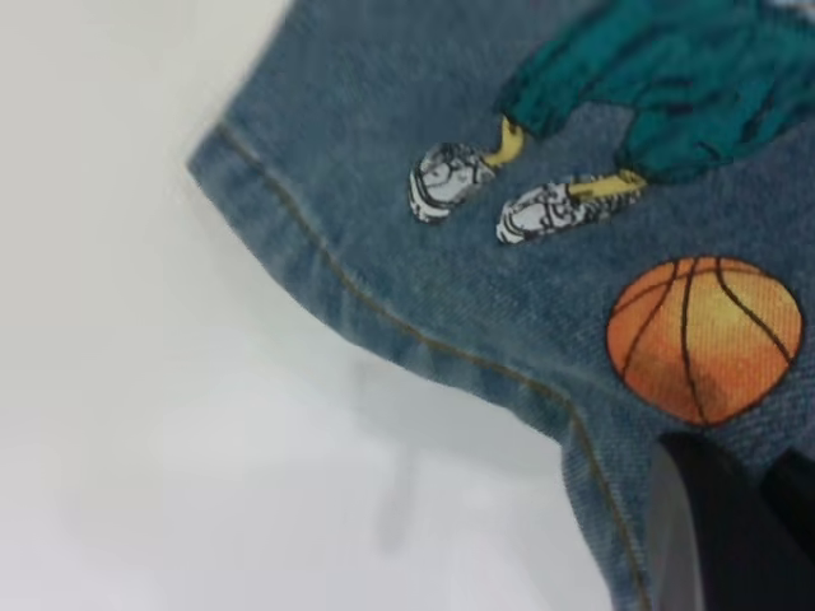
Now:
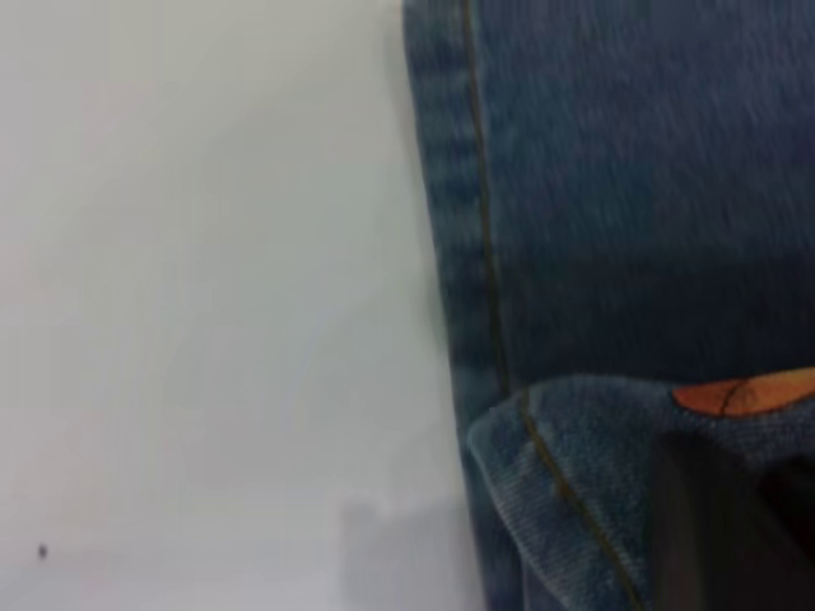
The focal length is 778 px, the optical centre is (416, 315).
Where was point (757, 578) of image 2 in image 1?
on the gripper
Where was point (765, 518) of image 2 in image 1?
on the gripper
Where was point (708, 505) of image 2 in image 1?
on the gripper
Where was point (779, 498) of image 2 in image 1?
on the gripper
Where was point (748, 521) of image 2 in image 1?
on the gripper
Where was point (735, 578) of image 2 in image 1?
on the gripper
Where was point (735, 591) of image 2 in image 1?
on the gripper
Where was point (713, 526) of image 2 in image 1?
on the gripper
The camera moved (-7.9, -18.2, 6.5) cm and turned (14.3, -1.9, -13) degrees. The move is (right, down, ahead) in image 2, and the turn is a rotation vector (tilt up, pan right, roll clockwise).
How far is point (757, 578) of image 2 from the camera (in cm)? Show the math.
In image 1: it moves with the camera, so can't triangulate
Depth by eye ≈ 8.6 cm
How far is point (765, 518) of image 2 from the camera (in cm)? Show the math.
In image 1: it moves with the camera, so can't triangulate
Depth by eye ≈ 10.0 cm
